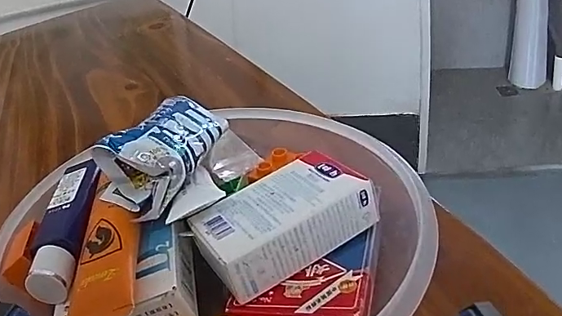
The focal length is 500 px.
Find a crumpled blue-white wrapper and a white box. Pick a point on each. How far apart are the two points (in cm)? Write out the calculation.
Crumpled blue-white wrapper: pixel (161, 144), depth ≈ 23.2 cm
White box: pixel (285, 230), depth ≈ 20.3 cm
Difference in the image plane ≈ 6.5 cm
Depth difference = 23.2 - 20.3 = 2.9 cm
Distance = √(difference in the image plane² + depth difference²) = √(6.5² + 2.9²) = 7.1 cm
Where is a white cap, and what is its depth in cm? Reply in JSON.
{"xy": [51, 276], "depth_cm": 20.8}
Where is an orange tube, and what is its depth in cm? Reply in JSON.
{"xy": [96, 267], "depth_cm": 20.4}
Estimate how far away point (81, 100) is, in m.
0.491
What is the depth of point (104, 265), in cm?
20.3
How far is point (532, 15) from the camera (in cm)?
184.8
